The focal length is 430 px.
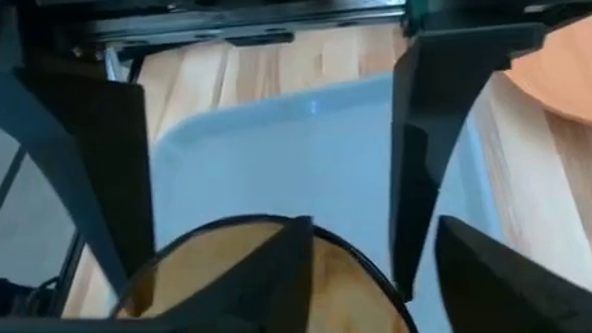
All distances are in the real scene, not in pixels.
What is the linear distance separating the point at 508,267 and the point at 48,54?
13.0 cm

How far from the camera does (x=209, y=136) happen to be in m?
0.537

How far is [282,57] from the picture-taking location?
1.878 feet

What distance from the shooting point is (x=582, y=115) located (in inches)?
13.51

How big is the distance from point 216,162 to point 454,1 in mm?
426

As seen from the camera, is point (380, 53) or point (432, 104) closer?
point (432, 104)

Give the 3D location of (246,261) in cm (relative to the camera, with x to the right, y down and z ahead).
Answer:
(-0.9, 1.7, 7.9)

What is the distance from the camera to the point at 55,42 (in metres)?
0.128

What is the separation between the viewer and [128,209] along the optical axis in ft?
0.467

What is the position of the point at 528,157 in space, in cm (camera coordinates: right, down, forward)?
(21.2, -0.8, 36.6)

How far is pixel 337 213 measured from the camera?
16.09 inches

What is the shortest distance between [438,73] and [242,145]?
0.411 m

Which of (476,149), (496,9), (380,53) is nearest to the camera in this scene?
(496,9)

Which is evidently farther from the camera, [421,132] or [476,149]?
[476,149]

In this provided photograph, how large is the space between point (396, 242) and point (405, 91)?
0.048 m

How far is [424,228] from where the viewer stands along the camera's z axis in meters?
0.131

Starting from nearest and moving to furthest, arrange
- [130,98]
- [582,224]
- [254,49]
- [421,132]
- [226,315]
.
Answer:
[226,315] < [421,132] < [130,98] < [582,224] < [254,49]

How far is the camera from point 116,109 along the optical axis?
0.456ft

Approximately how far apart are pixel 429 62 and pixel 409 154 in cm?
2.9

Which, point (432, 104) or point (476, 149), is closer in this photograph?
point (432, 104)

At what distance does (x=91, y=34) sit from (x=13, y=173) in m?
2.312

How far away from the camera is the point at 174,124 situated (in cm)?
57.1

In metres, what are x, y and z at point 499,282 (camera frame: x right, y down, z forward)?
(0.034, 0.019, 0.068)
